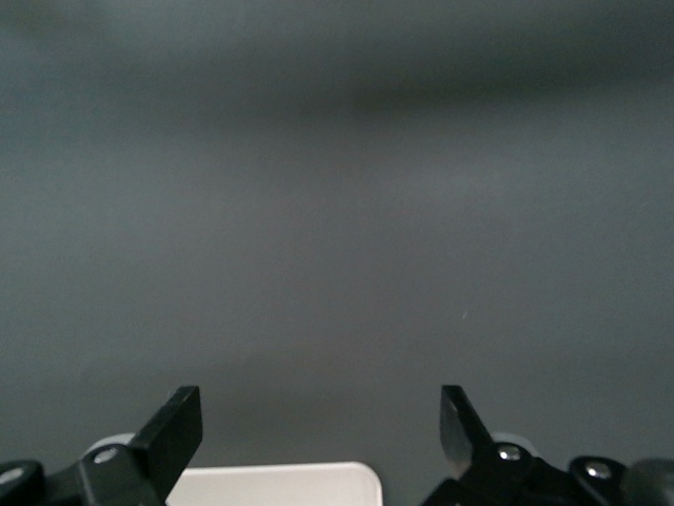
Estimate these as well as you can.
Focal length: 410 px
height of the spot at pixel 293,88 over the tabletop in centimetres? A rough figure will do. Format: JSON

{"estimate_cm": 0}

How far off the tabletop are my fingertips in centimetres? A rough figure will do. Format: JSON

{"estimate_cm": 35}

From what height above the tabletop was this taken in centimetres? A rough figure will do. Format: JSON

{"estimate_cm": 50}

